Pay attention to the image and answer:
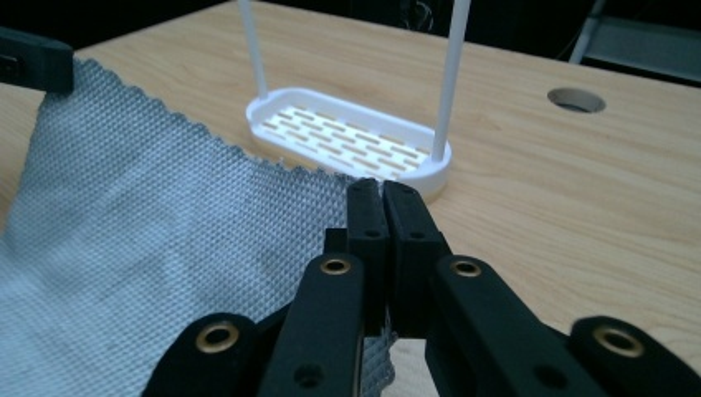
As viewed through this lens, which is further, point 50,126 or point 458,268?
point 50,126

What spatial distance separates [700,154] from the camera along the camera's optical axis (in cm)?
26.8

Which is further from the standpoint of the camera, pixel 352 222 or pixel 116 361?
pixel 116 361

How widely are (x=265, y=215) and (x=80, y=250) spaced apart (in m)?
0.108

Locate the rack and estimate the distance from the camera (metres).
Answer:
(351,138), 0.274 metres

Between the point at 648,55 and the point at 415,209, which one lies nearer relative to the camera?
the point at 415,209

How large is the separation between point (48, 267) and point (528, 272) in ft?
0.837

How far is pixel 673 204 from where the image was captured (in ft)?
0.759

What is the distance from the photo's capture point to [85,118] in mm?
184

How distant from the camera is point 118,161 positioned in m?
0.186

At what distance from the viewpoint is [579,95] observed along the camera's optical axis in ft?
1.149

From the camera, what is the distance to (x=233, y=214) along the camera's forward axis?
17.2cm

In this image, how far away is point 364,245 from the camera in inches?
3.04

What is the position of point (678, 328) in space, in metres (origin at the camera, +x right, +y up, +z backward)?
(0.158, -0.062, -0.171)

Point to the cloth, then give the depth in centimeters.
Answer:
(166, 240), 18.2 centimeters

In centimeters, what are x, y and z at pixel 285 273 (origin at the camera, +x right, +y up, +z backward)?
(-2.5, -2.9, -14.2)

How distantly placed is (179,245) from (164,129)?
0.198 ft

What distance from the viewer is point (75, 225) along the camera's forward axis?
188 millimetres

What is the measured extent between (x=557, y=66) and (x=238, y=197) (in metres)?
0.379
